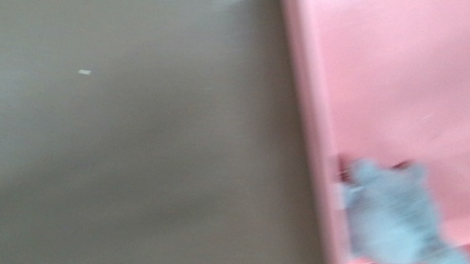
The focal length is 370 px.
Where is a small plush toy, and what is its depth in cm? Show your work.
Pixel: (391, 210)
Edge pixels: (352, 248), (434, 205)
Span in pixels = √((434 - 352)² + (248 - 205)²) = 93 px
Real span ≈ 7.9 cm
Depth = focal length · real span / span in pixels = 370 · 7.9 / 93 = 31.4 cm
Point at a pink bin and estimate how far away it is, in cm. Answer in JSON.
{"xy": [393, 31], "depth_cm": 31.2}
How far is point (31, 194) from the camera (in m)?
0.378
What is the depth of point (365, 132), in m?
0.346
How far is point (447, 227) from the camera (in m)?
0.383
